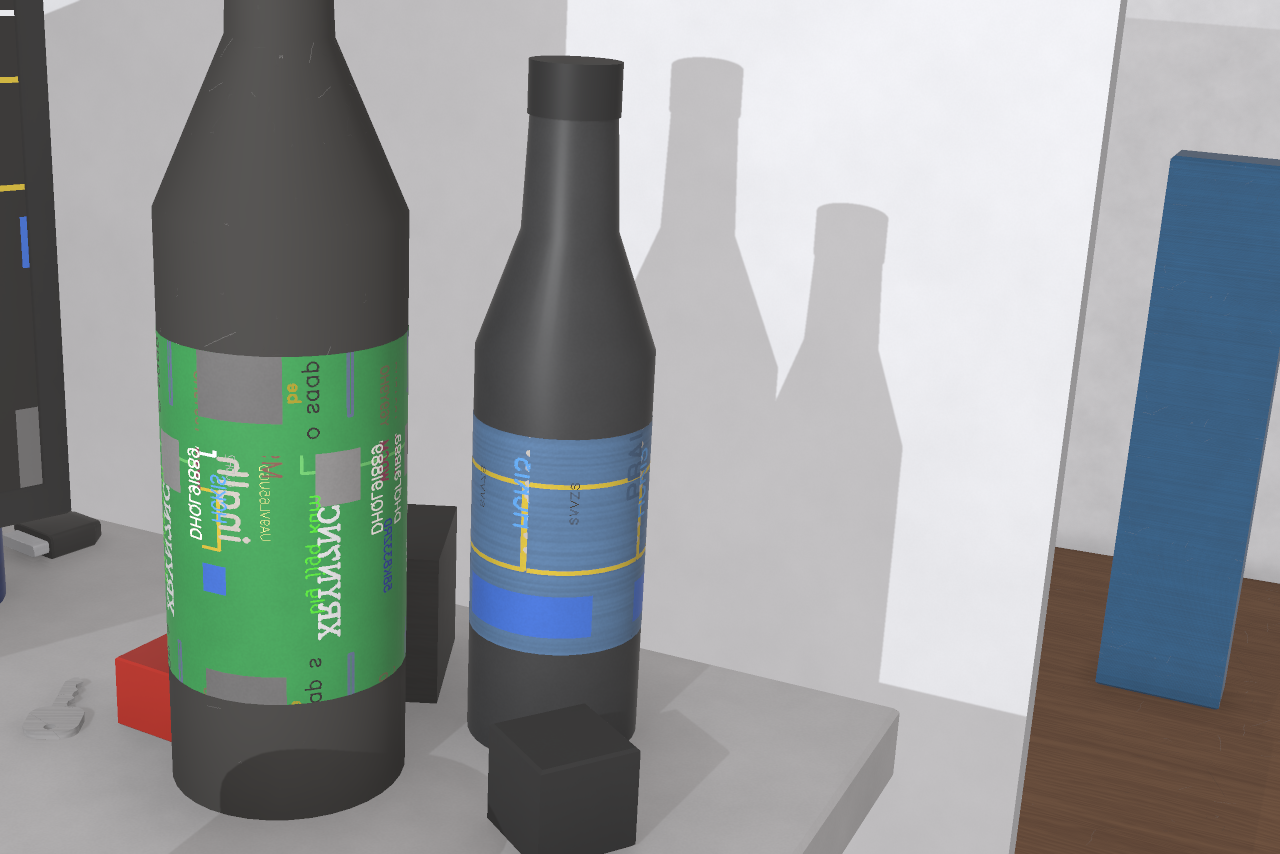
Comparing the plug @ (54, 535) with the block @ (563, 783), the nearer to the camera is the block.
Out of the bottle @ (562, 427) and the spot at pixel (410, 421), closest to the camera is the bottle @ (562, 427).
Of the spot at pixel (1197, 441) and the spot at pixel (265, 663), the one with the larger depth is the spot at pixel (1197, 441).
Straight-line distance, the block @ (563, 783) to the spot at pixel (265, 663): 97 mm.
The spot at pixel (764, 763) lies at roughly 571 mm from the camera.
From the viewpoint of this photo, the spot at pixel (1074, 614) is 2474 mm away.
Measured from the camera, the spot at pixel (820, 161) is 824 mm away.
